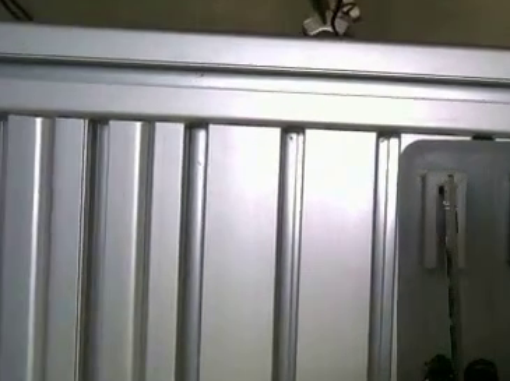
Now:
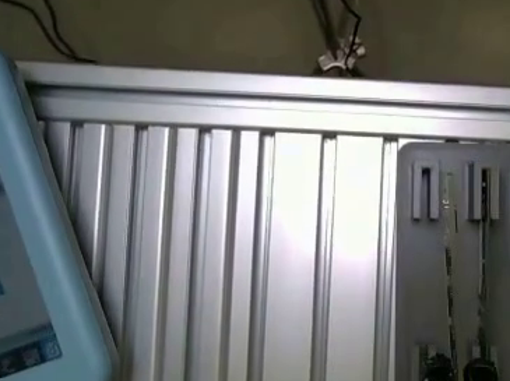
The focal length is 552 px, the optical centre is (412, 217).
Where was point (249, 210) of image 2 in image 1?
[171, 245]
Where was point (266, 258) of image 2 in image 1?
[198, 319]
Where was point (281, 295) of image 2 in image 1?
[222, 375]
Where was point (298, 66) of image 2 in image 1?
[285, 33]
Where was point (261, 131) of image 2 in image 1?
[189, 123]
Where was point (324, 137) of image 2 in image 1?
[286, 131]
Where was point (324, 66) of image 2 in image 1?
[311, 31]
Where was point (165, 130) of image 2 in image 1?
[39, 120]
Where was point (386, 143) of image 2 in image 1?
[381, 140]
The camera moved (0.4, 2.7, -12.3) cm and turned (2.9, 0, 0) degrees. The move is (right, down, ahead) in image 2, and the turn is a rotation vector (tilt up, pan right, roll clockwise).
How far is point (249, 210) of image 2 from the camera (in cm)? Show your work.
Match in image 1: (171, 245)
Lens distortion: small
Without the rotation = (171, 245) rotated by (-2.9, 0, 0) degrees = (170, 273)
Disparity in x = 170 − 249 = -79 px
Pixels from centre = 170 − 412 = -242 px
Depth = (focal length × move right − pixels from centre × move ahead) ÷ disparity = (552 × 0.4 − (-242) × (-12.3)) ÷ (-79) = (220.8 − 2976.6) ÷ (-79) = -2755.8 ÷ (-79) = 34.9 cm
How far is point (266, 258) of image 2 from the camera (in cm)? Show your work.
Match in image 1: (198, 319)
Lens distortion: small
Without the rotation = (198, 319) rotated by (-2.9, 0, 0) degrees = (196, 348)
Disparity in y = 348 − 258 = 90 px
Pixels from centre = 348 − 217 = 131 px
Depth = (focal length × move down − pixels from centre × move ahead) ÷ disparity = (552 × 2.7 − 131 × (-12.3)) ÷ 90 = (1490.4 − (-1611.3)) ÷ 90 = 3101.7 ÷ 90 = 34.5 cm
